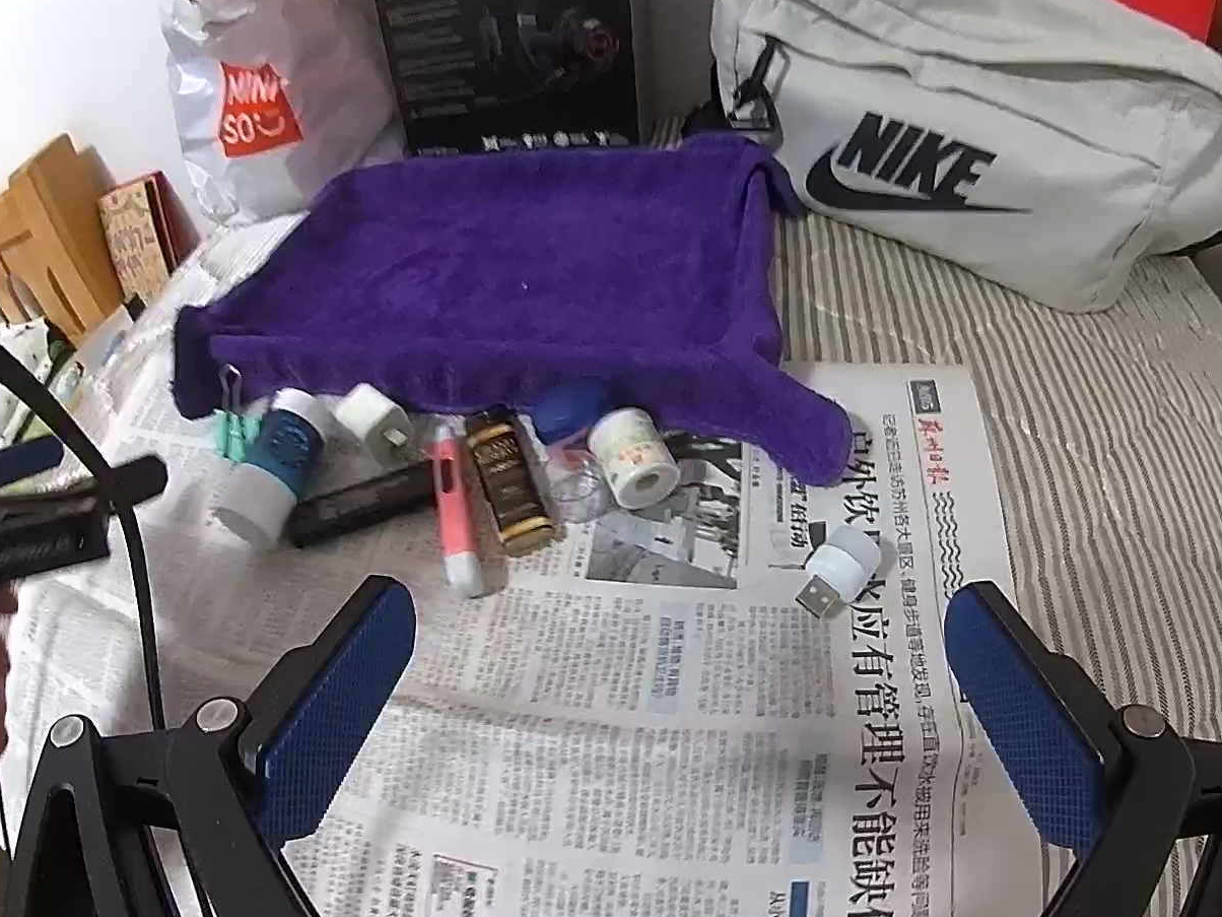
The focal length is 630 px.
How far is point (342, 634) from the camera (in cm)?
8.2
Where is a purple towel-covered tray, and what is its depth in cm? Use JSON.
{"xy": [517, 280], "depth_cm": 36.6}
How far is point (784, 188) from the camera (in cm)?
38.9
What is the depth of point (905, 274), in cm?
36.6
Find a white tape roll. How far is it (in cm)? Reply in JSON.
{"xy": [631, 459], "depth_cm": 24.6}
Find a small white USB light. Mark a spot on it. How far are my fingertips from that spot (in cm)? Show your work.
Where the fingertips would meet: at (686, 576), depth ≈ 12.9 cm
Small white USB light: at (840, 566), depth ≈ 21.7 cm
Forward = object depth - fingertip depth = 21.7 - 12.9 = 8.8 cm
Right of the fingertips ≈ 5.7 cm
Down from the fingertips ≈ 2.2 cm
Straight-line distance = √(forward² + right² + down²) = √(8.8² + 5.7² + 2.2²) = 10.7 cm
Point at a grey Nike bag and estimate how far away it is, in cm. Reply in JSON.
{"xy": [972, 118], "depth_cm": 29.7}
